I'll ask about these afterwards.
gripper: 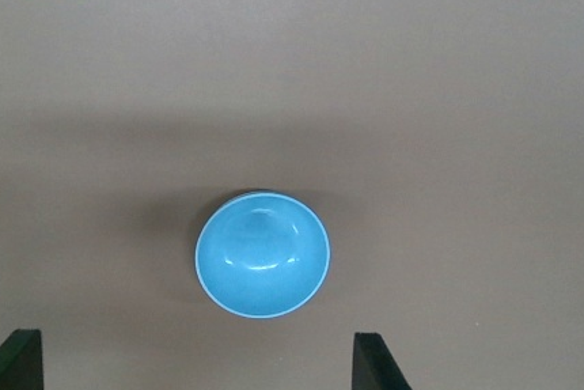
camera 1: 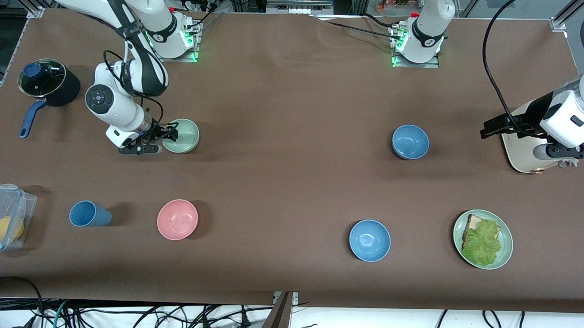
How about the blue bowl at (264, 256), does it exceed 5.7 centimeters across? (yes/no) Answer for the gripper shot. Yes
